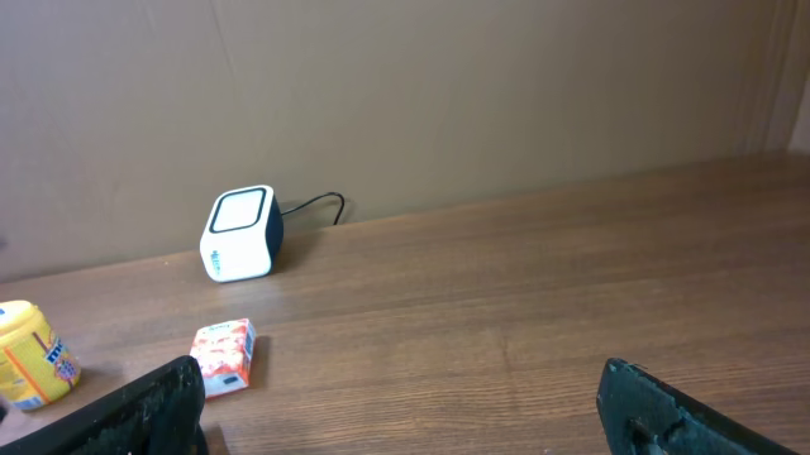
How much do the fingers need to go left or right to get in line with the small red-and-white box @ (223, 340)?
Just about 167 millimetres left.
What is the projected distance from the fingertips to the small red-and-white box @ (223, 340) along the approach direction?
Looks like 228 millimetres.
Which way is the yellow can @ (41, 370), left or right of the gripper jaws?
For the yellow can @ (41, 370), it's left.
